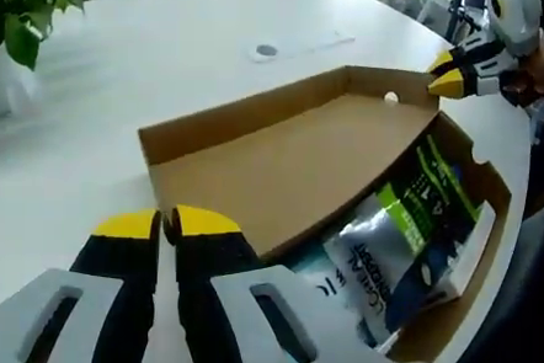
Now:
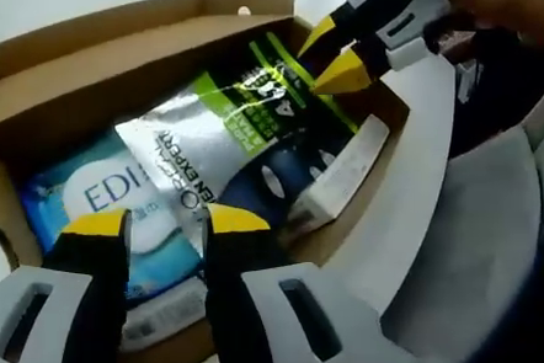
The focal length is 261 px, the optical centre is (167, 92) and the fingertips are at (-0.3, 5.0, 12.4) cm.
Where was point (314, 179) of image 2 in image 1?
[449, 266]
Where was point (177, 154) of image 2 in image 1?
[368, 261]
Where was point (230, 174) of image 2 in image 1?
[402, 273]
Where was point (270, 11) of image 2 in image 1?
[415, 100]
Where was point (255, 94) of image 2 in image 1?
[420, 198]
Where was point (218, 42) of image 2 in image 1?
[400, 157]
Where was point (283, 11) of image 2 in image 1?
[427, 101]
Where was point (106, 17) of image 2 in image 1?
[263, 102]
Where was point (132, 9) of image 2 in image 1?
[286, 92]
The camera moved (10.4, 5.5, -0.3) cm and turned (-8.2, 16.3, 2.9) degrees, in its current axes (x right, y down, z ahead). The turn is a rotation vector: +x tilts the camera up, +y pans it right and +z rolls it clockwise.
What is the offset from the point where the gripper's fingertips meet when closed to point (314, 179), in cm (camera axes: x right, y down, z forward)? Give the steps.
Same point in image 1: (449, 266)
Lens distortion: too large to triangulate
Depth by eye ≈ 15.4 cm
Right of the camera ≈ 10.3 cm
Down from the camera ≈ 6.1 cm
Offset = (right, down, depth) − fingertips = (10.3, 6.1, 15.4) − (-0.3, 5.0, 12.4) = (10.6, 1.1, 3.0) cm
If I closed now, would that point be between the fingertips? no
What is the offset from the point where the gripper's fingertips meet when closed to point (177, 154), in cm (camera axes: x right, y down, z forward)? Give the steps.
Same point in image 1: (368, 261)
Lens distortion: too large to triangulate
Depth by eye ≈ 16.9 cm
Right of the camera = (x − centre x) × depth ÷ focal length = (177 − 167) × 16.9 ÷ 261 = 0.6 cm
Down from the camera = (y − centre y) × depth ÷ focal length = (154 − 92) × 16.9 ÷ 261 = 4.0 cm
Offset = (right, down, depth) − fingertips = (0.6, 4.0, 16.9) − (-0.3, 5.0, 12.4) = (0.9, -1.0, 4.5) cm
If I closed now, would that point be between the fingertips? no
